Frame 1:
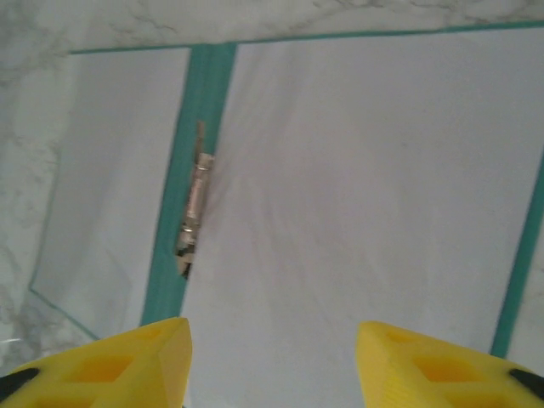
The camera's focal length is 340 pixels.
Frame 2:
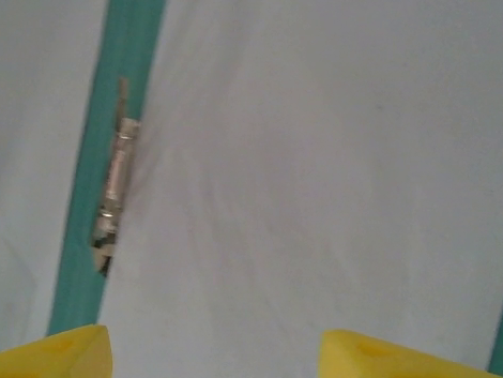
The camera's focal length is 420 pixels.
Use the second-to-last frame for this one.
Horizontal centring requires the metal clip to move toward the right.
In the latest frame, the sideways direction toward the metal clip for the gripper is left.
